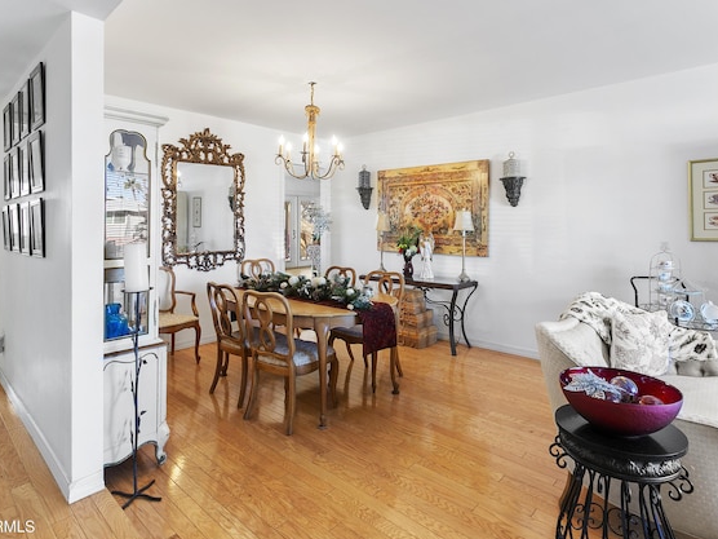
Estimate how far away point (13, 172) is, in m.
2.947
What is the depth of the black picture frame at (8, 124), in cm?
318.2
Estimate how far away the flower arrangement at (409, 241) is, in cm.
505.5
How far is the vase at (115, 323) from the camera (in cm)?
233.2
